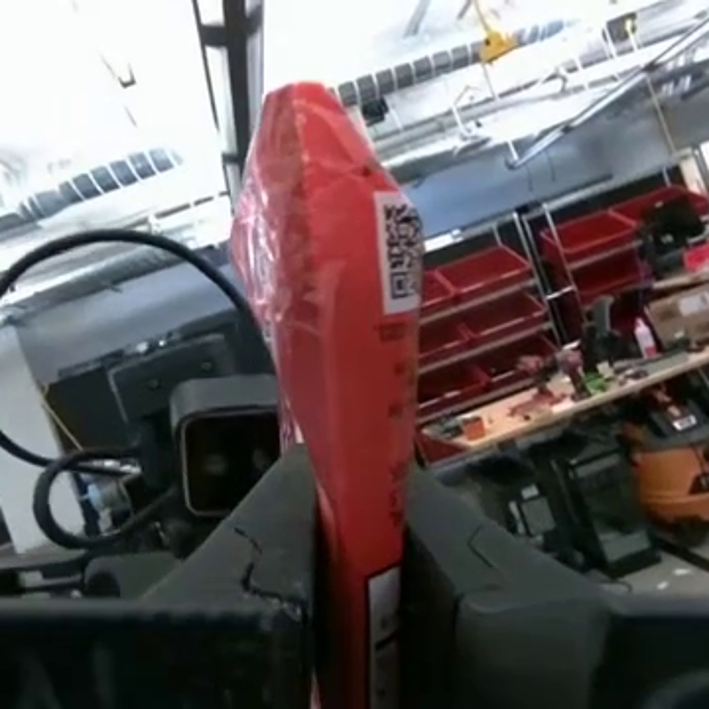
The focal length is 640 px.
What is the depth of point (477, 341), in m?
4.375
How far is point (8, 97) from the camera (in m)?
3.252
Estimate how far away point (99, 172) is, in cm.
387.5
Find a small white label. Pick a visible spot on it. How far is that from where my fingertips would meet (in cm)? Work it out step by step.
Where the fingertips would meet: pixel (326, 467), depth: about 10.9 cm
Small white label: pixel (400, 229), depth: about 7.1 cm
Ahead = object depth - fingertip depth = 7.1 - 10.9 = -3.8 cm
Right of the fingertips: about 0.5 cm
Down from the fingertips: about -3.3 cm
Total distance = sqrt(ahead^2 + right^2 + down^2) = sqrt((-3.8)^2 + 0.5^2 + (-3.3)^2) = 5.1 cm
